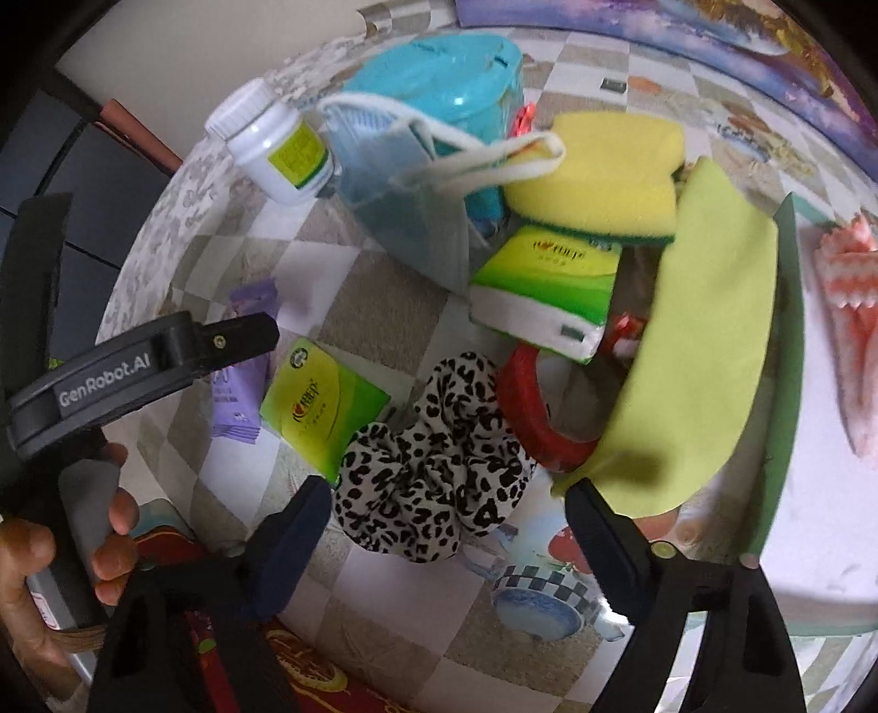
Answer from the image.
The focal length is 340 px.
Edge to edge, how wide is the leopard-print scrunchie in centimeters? About 5.3cm.
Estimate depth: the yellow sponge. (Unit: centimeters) About 10.9cm.
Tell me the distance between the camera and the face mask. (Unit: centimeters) About 10.0cm.
